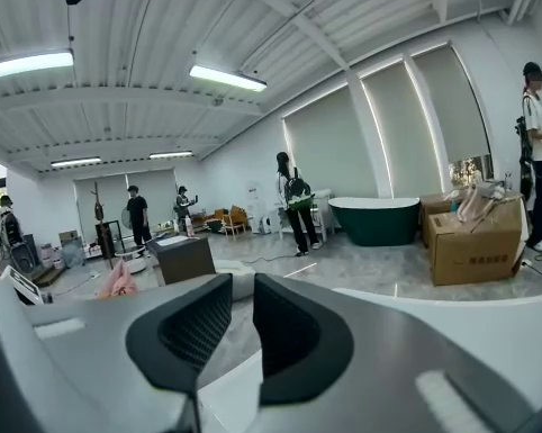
Give me the range from the camera to the surface at (342, 161). Use m. -> 2.79 m.
Looking at this photo, what's the depth of the surface at (110, 262) (m)? -> 1.85 m.
Guess how far the surface at (180, 274) is from the lens. Use m. -> 1.28 m.
Looking at this photo, what's the depth of the surface at (192, 118) (m)? -> 2.87 m.
Calculate the distance from the surface at (192, 118) to the surface at (255, 125). Use m. -> 1.48 m.
Compute the depth of the surface at (255, 125) in camera coordinates. Use m. -> 3.66 m.
what's the real distance the surface at (180, 274) to the surface at (110, 262)
Use m. -> 1.68 m.
